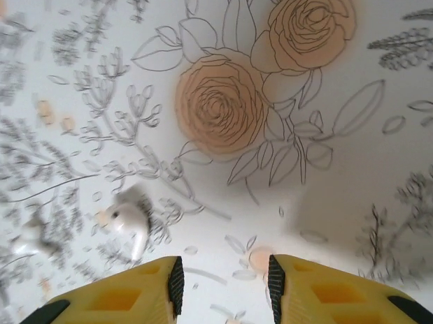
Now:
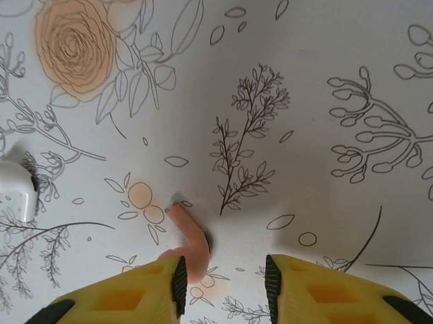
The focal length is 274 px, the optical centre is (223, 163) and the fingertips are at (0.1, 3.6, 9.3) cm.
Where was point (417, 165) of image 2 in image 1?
out of view
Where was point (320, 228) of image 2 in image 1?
out of view
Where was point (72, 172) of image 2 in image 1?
[190, 222]
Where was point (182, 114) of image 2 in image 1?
[331, 194]
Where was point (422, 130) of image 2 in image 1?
out of view
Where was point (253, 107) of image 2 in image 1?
[422, 204]
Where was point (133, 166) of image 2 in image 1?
[261, 231]
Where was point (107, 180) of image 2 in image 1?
[228, 238]
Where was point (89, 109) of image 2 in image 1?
[222, 169]
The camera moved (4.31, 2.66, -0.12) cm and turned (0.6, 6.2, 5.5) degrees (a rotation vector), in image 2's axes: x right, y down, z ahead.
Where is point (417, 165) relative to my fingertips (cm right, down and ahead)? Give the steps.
In image 1: out of view, so can't triangulate
Depth: about 8.1 cm
Right of the camera = (x - centre x) * depth / focal length = (417 - 223) * 8.1 / 274 = 5.7 cm
Down from the camera = (y - centre y) * depth / focal length = (165 - 163) * 8.1 / 274 = 0.1 cm
From the fingertips = (right, down, depth) - fingertips = (5.7, 0.1, 8.1) - (0.1, 3.6, 9.3) = (5.6, -3.5, -1.2) cm
If I closed now, would that point be between the fingertips? no
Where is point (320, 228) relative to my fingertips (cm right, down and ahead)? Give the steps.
In image 1: out of view, so can't triangulate
Depth: about 9.5 cm
Right of the camera = (x - centre x) * depth / focal length = (320 - 223) * 9.5 / 274 = 3.4 cm
Down from the camera = (y - centre y) * depth / focal length = (228 - 163) * 9.5 / 274 = 2.3 cm
From the fingertips = (right, down, depth) - fingertips = (3.4, 2.3, 9.5) - (0.1, 3.6, 9.3) = (3.3, -1.3, 0.2) cm
If I closed now, would that point be between the fingertips? maybe
